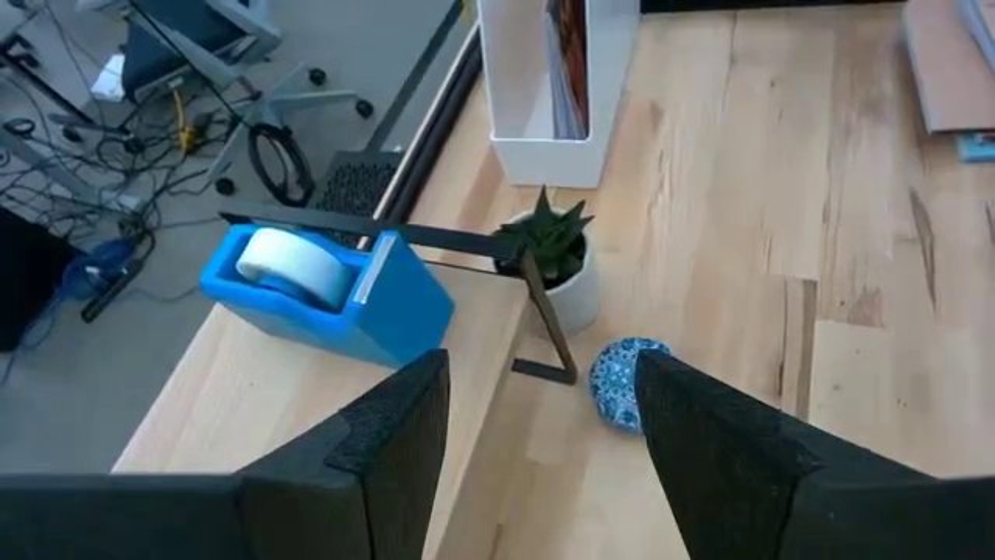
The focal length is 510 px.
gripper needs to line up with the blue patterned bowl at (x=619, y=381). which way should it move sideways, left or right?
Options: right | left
right
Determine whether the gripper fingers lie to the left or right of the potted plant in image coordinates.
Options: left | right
left
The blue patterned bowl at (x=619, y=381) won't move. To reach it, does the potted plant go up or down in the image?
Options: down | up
down
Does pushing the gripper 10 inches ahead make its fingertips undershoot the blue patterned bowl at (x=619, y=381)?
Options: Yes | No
No
